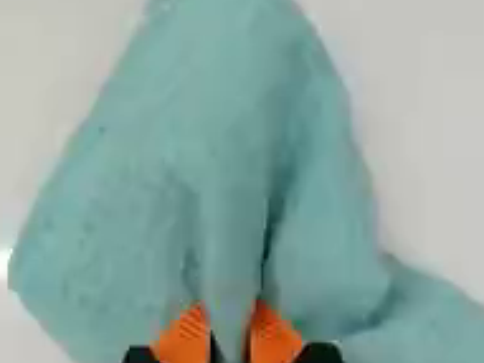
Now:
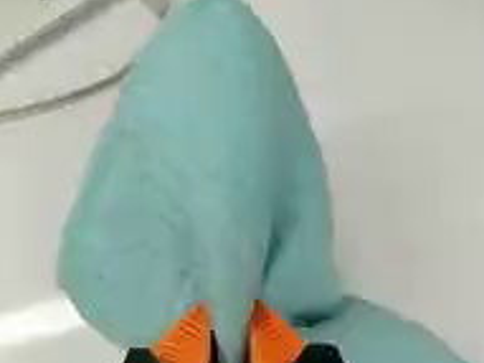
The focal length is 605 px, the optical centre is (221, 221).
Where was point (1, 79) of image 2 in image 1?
out of view
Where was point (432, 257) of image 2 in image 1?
out of view
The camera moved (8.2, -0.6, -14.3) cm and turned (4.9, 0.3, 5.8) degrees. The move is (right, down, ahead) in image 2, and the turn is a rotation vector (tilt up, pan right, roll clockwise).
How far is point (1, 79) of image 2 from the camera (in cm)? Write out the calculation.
In image 1: out of view, so can't triangulate
Estimated depth ≈ 40.0 cm
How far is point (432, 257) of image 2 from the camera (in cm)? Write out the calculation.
In image 1: out of view, so can't triangulate
Estimated depth ≈ 33.9 cm
